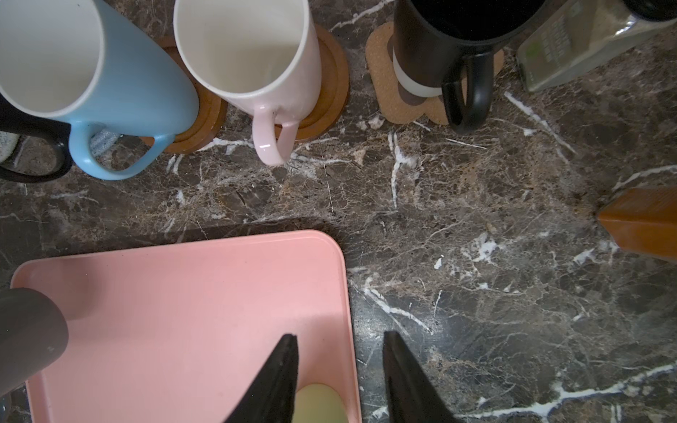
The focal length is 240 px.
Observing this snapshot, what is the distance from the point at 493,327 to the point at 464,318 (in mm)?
29

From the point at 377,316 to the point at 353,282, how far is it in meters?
0.042

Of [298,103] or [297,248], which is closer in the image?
[298,103]

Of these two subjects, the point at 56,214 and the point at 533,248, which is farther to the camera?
the point at 56,214

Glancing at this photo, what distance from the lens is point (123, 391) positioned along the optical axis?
28.6cm

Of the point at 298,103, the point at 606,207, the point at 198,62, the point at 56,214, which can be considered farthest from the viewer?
the point at 56,214

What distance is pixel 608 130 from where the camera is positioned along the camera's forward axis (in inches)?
8.71

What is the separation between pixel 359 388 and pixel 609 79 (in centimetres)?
37.1

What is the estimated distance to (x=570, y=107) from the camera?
223mm

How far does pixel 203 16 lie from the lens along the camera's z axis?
0.154 metres

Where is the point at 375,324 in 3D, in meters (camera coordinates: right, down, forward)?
(0.039, 0.110, 0.254)

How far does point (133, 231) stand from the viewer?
0.903ft

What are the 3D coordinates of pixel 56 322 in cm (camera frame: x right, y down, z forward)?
(-25.5, 9.4, 22.3)

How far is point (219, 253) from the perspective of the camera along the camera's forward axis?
26.3 cm

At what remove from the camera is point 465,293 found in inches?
9.58

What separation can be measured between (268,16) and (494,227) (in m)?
0.261

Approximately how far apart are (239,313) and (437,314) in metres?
0.209

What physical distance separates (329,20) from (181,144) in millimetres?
193

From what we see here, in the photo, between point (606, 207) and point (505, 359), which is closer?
point (606, 207)

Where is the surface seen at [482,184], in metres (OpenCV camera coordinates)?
(0.141, -0.025, 0.235)

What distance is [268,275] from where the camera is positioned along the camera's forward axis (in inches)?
10.21

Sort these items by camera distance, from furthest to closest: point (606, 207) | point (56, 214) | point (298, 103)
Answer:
point (56, 214) > point (606, 207) > point (298, 103)

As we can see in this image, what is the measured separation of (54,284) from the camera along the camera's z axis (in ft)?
0.938
